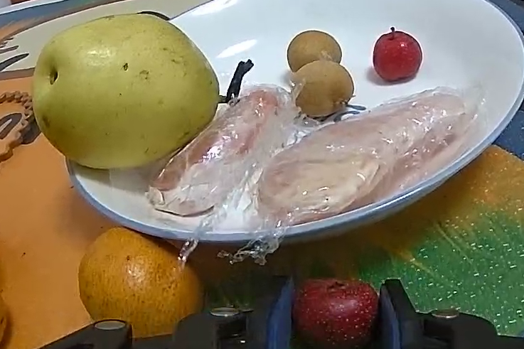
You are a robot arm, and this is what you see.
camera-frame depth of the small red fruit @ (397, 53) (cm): 25.4
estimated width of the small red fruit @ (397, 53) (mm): 24
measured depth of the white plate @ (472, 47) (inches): 9.5
